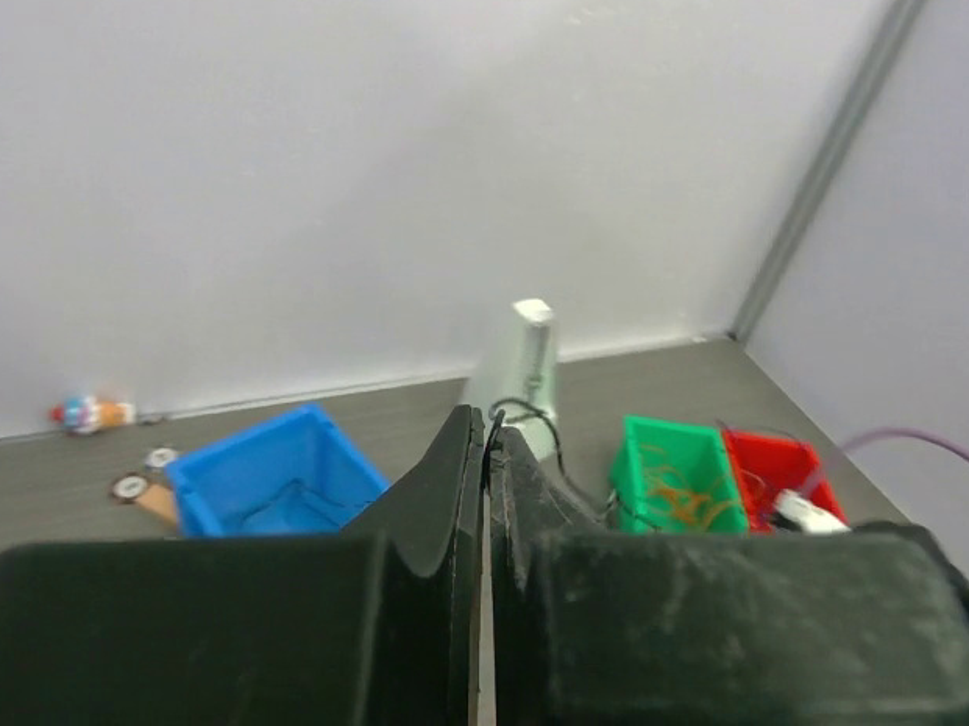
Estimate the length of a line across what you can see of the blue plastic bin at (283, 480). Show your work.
Physical size ≈ 16.6 cm
Edges: (181, 526), (358, 451)
Size in the image = √((358 - 181)² + (526 - 451)²) = 192 px
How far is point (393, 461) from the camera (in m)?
0.785
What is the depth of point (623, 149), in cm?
82.3
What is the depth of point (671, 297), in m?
1.036
